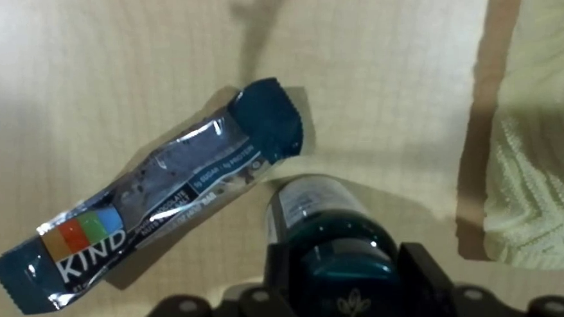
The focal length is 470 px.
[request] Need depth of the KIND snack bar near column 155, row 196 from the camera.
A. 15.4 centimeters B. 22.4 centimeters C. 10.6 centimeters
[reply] B. 22.4 centimeters
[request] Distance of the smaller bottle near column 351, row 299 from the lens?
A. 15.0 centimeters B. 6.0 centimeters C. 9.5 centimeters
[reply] A. 15.0 centimeters
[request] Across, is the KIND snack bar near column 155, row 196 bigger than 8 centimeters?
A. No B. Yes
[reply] A. No
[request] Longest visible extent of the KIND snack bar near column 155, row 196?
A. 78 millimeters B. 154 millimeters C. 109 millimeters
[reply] B. 154 millimeters
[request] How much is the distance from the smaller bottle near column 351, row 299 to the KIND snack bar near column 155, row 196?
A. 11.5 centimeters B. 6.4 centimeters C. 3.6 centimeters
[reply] A. 11.5 centimeters
